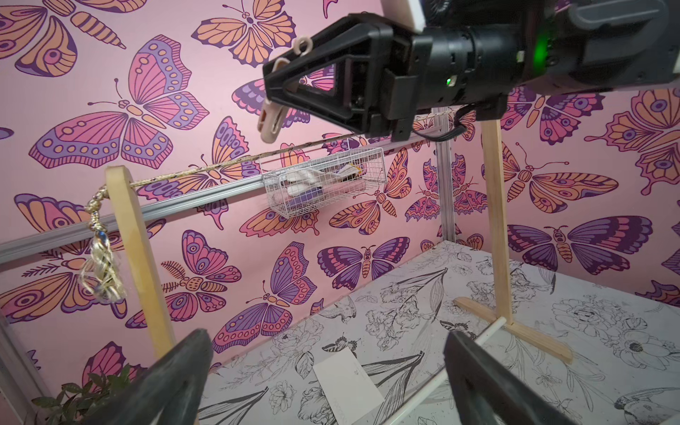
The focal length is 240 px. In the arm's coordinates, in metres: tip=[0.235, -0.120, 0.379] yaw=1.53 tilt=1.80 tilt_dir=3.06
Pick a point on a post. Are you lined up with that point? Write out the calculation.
Post: pixel (121, 195)
Going straight down, the gripper lands: below the picture
Offset right in the picture ≈ -0.148 m
Offset up in the picture ≈ 0.099 m
Picture right, in the arm's axes = (cos(yaw), sin(yaw)) = (cos(1.53), sin(1.53)) = (0.041, 0.999)
Picture up, in the arm's axes = (-sin(yaw), cos(yaw)) = (-0.999, 0.041)
Move = offset right × picture right + offset up × picture up = -0.148 × (0.041, 0.999) + 0.099 × (-0.999, 0.041) = (-0.105, -0.144) m
Target = tip + move = (0.235, -0.120) + (-0.105, -0.144) = (0.130, -0.264) m
Length of the move = √((-0.105)² + (-0.144)²) = 0.178 m
Lined up (within 0.02 m)? 0.178 ≥ 0.02, so no
